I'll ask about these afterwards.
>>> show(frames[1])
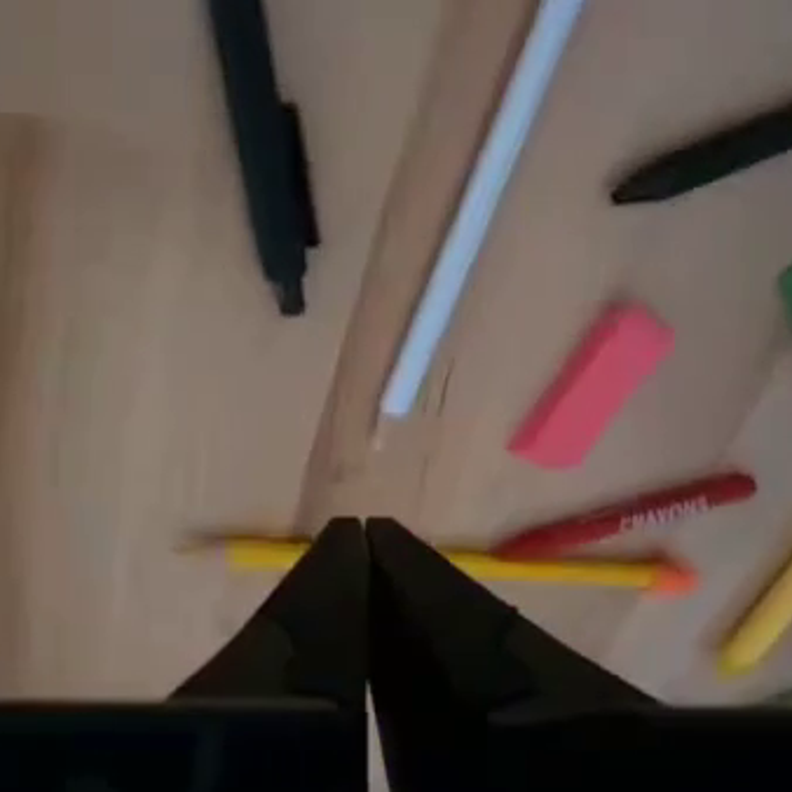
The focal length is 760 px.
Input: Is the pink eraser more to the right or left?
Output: Right
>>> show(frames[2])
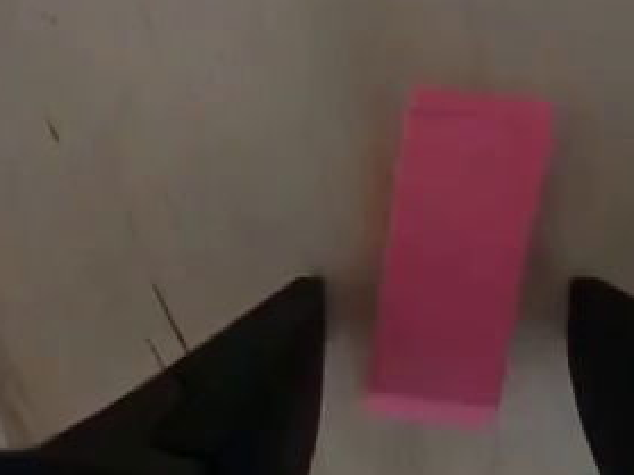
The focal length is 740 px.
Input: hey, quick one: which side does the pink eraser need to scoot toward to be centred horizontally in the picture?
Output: Left
